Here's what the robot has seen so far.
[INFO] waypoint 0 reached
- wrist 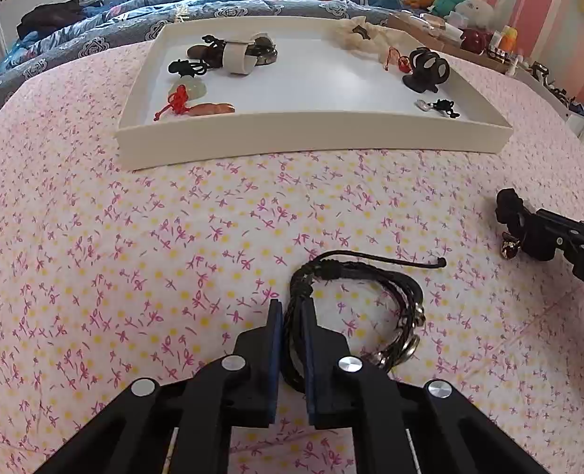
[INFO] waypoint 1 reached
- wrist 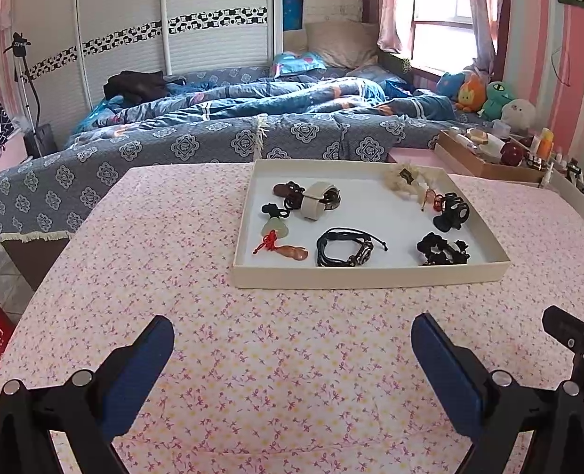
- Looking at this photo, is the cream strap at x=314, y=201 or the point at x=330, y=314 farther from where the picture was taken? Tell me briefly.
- The cream strap at x=314, y=201.
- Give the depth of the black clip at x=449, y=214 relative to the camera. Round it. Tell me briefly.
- That's 36 centimetres.
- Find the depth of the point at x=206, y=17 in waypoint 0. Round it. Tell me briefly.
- It's roughly 52 centimetres from the lens.
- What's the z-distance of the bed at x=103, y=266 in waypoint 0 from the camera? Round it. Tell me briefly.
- That's 13 centimetres.
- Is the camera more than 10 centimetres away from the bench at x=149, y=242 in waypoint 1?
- Yes.
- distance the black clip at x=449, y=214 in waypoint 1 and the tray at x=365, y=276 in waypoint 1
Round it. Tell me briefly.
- Somewhere around 18 centimetres.
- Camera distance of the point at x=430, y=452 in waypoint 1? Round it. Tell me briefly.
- Close to 16 centimetres.
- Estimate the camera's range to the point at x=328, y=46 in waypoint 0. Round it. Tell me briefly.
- I'd say 31 centimetres.
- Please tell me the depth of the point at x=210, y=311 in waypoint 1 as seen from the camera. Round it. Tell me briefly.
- Approximately 27 centimetres.
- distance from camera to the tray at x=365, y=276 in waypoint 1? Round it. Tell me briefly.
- It's 29 centimetres away.
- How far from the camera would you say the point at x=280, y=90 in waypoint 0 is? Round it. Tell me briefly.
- Approximately 23 centimetres.
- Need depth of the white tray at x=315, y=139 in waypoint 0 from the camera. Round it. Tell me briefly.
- Approximately 18 centimetres.
